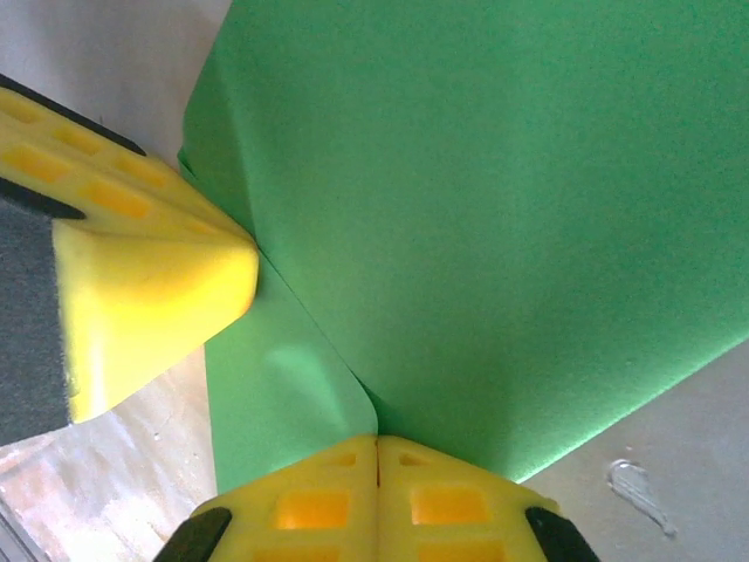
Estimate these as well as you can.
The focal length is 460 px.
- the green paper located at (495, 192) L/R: right
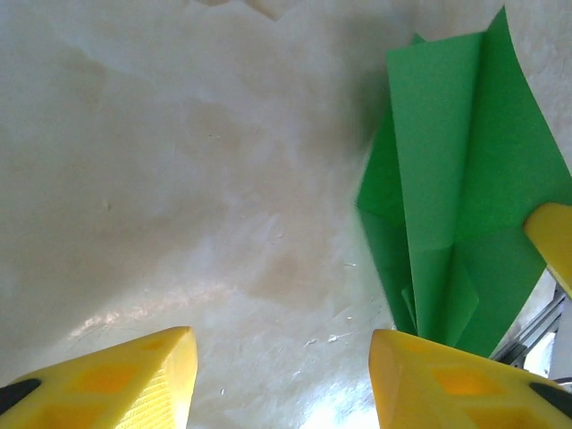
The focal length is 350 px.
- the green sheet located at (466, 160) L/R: right
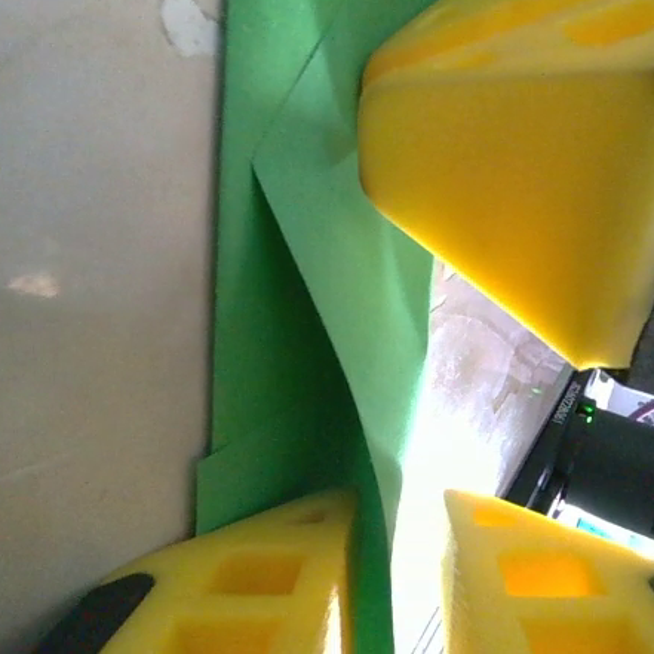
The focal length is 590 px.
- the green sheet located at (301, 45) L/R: left
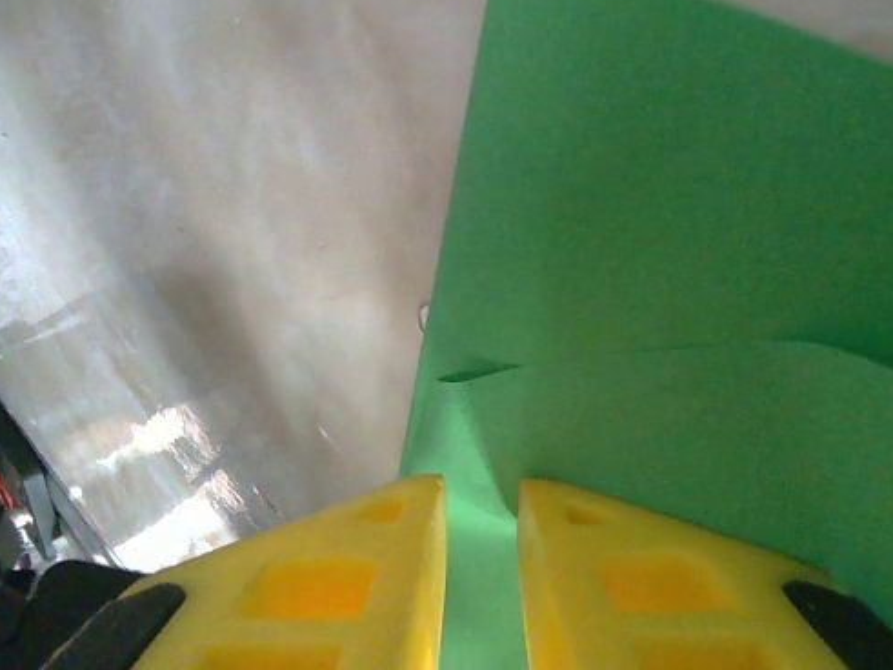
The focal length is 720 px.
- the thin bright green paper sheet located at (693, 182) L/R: right
